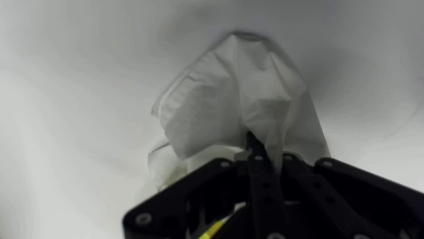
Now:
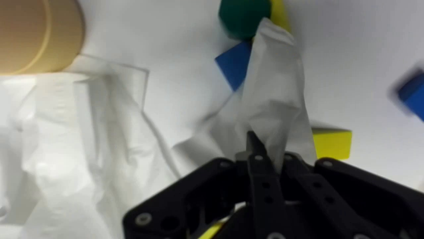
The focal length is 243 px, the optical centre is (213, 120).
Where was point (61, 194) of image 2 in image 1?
out of view
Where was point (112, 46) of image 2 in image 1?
out of view
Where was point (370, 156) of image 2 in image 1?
out of view
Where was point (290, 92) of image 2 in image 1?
moved
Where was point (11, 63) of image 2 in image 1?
out of view
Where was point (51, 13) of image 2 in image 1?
out of view
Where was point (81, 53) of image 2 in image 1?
out of view
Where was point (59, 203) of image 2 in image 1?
out of view
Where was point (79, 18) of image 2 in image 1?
out of view
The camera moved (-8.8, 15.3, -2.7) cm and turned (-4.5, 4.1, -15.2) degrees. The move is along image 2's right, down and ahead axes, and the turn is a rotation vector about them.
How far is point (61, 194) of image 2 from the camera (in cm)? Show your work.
Match in image 1: out of view, so can't triangulate
Depth by eye ≈ 22.7 cm
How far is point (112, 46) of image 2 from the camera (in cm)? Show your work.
Match in image 1: out of view, so can't triangulate
Depth by eye ≈ 23.6 cm
